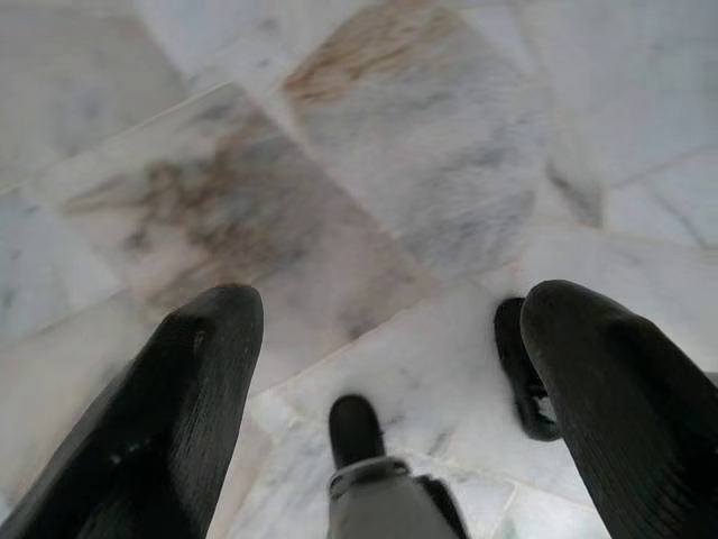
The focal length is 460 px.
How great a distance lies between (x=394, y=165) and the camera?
2.204 ft

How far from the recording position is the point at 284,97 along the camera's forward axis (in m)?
0.680

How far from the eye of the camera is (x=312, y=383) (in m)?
0.644

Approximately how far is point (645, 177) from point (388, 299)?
1.441 feet

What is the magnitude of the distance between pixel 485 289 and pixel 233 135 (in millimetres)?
434

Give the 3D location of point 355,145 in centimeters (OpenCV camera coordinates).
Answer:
(-1.1, -18.7, 67.4)

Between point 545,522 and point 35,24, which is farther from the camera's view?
point 35,24

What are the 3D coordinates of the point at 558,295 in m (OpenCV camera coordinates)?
(0.040, 0.005, 0.093)

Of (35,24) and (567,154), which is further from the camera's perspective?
(35,24)

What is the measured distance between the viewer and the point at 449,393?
2.117ft

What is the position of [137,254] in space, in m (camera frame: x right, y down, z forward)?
(-0.328, -0.025, 0.660)

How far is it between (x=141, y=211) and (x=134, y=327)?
169 millimetres

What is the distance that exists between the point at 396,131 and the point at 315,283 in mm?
255

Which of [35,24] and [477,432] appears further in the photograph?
[35,24]

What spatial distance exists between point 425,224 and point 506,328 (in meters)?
0.187

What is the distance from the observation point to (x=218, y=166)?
0.672 m

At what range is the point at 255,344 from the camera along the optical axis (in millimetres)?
103

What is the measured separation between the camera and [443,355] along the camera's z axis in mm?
650

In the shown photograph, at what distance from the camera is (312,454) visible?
0.636 meters

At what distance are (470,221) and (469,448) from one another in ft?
1.058

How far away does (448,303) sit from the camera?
655mm
